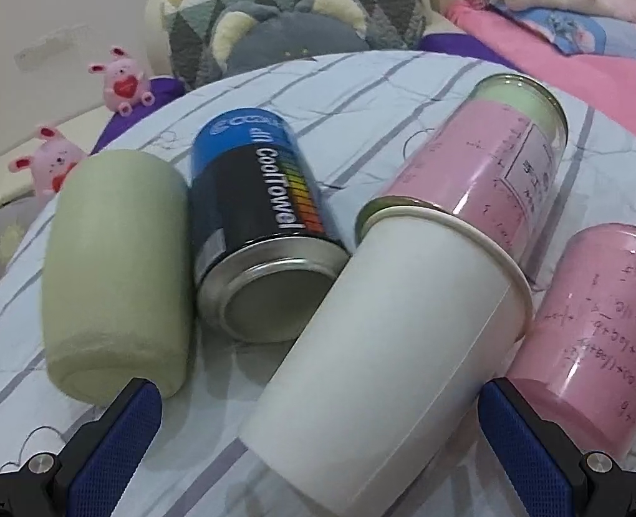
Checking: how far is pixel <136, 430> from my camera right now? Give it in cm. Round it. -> The z-distance from the camera to pixel <136, 430> is 9 centimetres.
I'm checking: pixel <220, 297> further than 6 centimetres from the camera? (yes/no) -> yes
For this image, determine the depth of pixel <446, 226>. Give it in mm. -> The estimated depth of pixel <446, 226> from the camera is 113 millimetres.
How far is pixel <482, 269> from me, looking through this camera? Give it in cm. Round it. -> Pixel <482, 269> is at a depth of 11 centimetres.
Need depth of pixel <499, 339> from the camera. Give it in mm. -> Along the camera's viewing axis, pixel <499, 339> is 106 millimetres out.
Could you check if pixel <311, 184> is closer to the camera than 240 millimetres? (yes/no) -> yes
